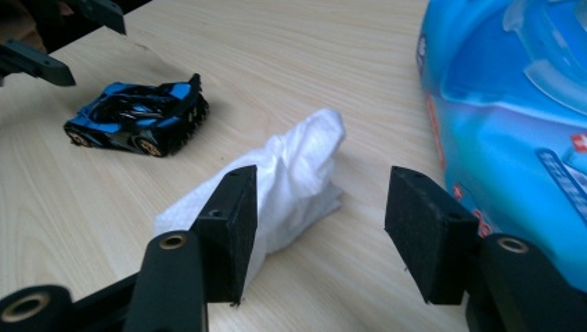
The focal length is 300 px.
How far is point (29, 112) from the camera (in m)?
0.36
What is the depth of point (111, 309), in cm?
6.3
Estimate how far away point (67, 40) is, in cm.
52.2
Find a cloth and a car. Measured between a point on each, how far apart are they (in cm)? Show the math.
Cloth: at (298, 194), depth ≈ 15.1 cm
Car: at (141, 119), depth ≈ 23.4 cm
Gap across the image ≈ 13.1 cm
Depth gap = 23.4 − 15.1 = 8.3 cm
Straight-line distance = √(gap across the image² + depth gap²) = √(13.1² + 8.3²) = 15.5 cm
